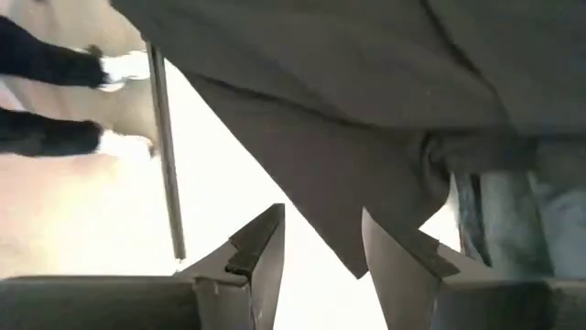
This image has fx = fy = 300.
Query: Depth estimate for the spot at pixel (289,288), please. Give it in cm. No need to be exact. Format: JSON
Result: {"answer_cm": 34}
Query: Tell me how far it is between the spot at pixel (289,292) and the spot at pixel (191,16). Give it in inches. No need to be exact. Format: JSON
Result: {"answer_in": 13}
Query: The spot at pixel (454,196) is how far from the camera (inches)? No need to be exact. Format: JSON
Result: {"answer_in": 12}
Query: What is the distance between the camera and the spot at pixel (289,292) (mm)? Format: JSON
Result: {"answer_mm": 339}
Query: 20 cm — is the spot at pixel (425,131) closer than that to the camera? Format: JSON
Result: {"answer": false}
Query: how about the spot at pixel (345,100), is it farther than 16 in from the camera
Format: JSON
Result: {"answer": false}
